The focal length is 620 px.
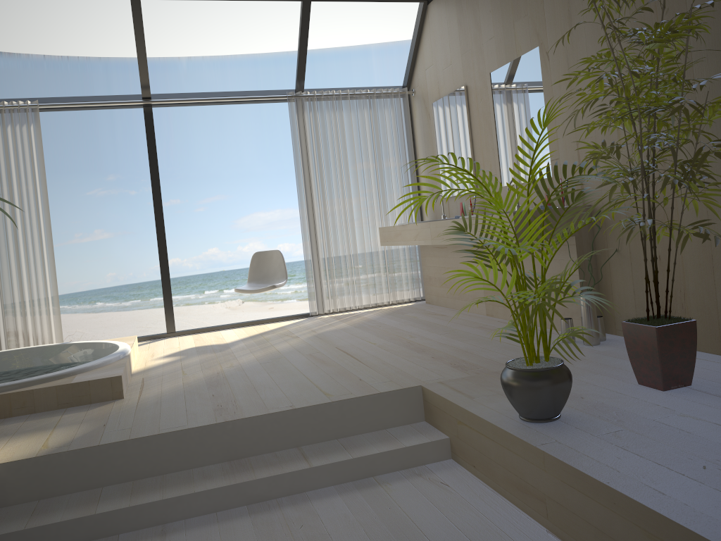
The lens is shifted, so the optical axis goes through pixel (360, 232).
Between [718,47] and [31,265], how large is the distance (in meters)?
4.99

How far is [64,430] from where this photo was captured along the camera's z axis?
9.30 ft

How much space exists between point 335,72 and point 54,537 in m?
14.8

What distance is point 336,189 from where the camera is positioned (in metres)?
5.87

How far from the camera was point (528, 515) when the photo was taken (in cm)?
213

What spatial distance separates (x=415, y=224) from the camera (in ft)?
16.5

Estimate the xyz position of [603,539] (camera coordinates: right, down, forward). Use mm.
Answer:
(680, 858, 1747)

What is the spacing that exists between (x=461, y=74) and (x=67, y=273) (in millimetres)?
12145

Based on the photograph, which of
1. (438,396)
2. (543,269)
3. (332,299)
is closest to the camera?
(543,269)

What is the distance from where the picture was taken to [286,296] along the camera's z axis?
15947mm

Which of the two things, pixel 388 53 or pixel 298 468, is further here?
pixel 388 53

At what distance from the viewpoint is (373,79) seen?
16.1 m

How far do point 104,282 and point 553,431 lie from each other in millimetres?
14258

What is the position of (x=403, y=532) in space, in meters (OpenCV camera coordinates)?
(0.14, 1.01, 2.10)

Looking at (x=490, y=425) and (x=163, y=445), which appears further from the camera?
(x=163, y=445)

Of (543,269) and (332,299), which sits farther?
(332,299)

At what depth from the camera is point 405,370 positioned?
3314 mm

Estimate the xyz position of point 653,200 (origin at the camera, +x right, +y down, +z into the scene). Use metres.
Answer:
(1.20, -0.13, 2.56)

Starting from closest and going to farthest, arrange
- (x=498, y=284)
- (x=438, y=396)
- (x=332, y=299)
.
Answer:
(x=438, y=396) < (x=498, y=284) < (x=332, y=299)

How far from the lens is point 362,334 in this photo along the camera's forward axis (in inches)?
181

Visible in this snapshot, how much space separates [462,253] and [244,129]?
11.7 m

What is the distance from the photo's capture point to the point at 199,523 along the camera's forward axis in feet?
7.65

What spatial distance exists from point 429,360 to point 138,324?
42.5 ft
